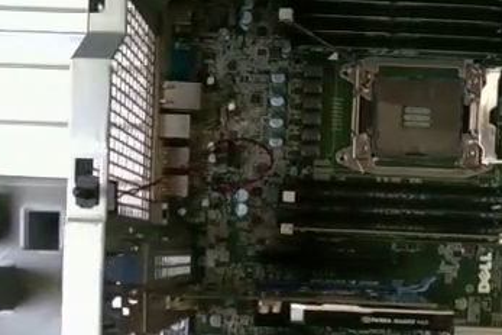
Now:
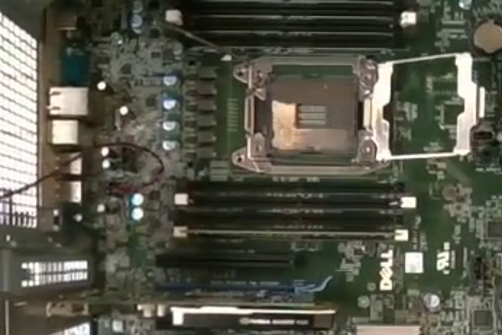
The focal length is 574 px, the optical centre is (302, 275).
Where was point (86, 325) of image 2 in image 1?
[185, 319]
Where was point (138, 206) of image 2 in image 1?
[242, 202]
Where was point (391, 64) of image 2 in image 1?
[499, 69]
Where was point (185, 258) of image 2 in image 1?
[287, 256]
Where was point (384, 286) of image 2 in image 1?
[482, 288]
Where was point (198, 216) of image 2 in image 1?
[302, 214]
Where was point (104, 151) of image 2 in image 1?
[211, 146]
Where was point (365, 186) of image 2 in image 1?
[467, 189]
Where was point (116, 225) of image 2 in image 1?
[217, 220]
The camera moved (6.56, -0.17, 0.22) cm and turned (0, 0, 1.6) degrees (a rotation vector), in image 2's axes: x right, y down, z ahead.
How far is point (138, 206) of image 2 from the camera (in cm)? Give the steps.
Match in image 1: (242, 202)
Lens distortion: small
Without the rotation = (242, 202) rotated by (0, 0, -1.6) degrees = (240, 204)
Shift in x = 240 - 138 = 102 px
Pixels from centre = 240 - 302 = -62 px
Depth = (focal length * move right - pixels from centre * move ahead) / shift = (574 * 6.56 - (-62) * 0.22) / 102 = (3765.44 - (-13.64)) / 102 = 3779.08 / 102 = 37.0 cm
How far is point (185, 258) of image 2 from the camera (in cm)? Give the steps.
Match in image 1: (287, 256)
Lens distortion: small
Without the rotation = (287, 256) rotated by (0, 0, -1.6) degrees = (286, 256)
Shift in x = 286 - 185 = 101 px
Pixels from centre = 286 - 302 = -16 px
Depth = (focal length * move right - pixels from centre * move ahead) / shift = (574 * 6.56 - (-16) * 0.22) / 101 = (3765.44 - (-3.52)) / 101 = 3768.96 / 101 = 37.3 cm
